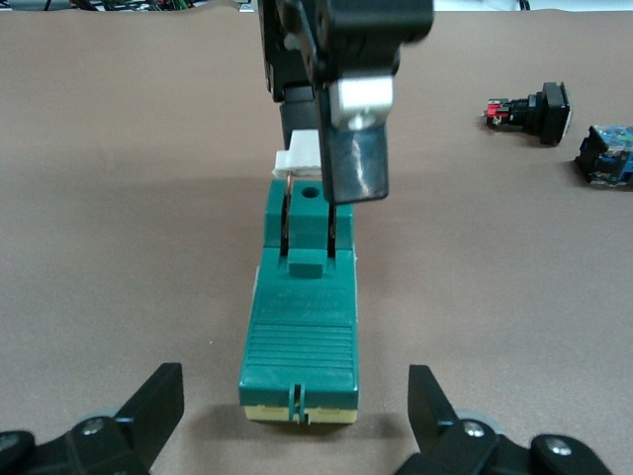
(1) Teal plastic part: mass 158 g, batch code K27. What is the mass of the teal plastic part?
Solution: 158 g
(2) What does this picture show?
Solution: A robot gripper's black fingers reach toward a teal plastic part on a brown surface, with a black mechanical part over its far end and two small dark components off to the right.
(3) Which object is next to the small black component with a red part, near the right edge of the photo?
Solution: A small dark block with some blue on it is next to it.
(4) How far do you reckon pixel 223,78 is from the point @ 301,318? Reply in plain English.
Solution: It's about 33.9 centimetres.
(5) Hey, which is nearer the camera, pixel 60,336 or pixel 223,78? Reply in plain English.
Solution: pixel 60,336
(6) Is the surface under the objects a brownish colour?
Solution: Yes, the surface is a plain brownish tan.
